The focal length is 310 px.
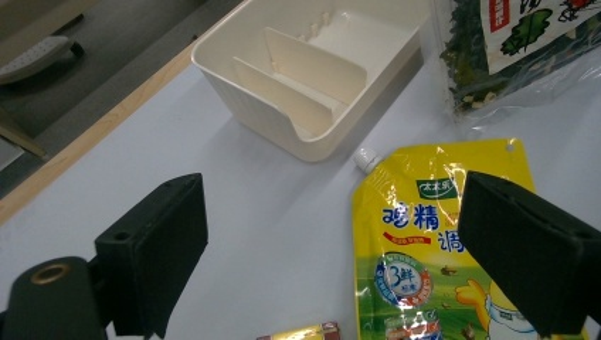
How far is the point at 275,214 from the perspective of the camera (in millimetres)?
283

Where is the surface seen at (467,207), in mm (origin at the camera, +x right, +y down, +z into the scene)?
(49, 11, 91)

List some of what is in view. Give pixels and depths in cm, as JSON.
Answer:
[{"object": "yellow spouted pouch", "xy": [431, 241], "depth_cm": 24.1}]

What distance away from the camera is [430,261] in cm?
22.8

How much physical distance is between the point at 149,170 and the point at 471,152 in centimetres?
32.1

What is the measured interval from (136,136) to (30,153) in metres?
1.174

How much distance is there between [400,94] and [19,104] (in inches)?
70.29

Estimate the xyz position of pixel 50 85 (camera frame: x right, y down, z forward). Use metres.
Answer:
(-1.184, -0.399, 1.440)

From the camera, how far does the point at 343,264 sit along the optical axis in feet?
0.826

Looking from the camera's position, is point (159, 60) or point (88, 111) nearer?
point (88, 111)

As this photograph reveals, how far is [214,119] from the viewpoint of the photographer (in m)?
0.353

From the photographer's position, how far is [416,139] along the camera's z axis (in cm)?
29.9

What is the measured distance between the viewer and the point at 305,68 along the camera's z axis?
327 millimetres

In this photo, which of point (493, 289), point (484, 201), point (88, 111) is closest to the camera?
point (484, 201)

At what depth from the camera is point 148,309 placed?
0.064m

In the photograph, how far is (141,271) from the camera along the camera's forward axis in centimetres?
6.2

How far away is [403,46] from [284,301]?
0.836 ft

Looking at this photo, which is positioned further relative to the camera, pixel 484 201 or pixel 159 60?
pixel 159 60
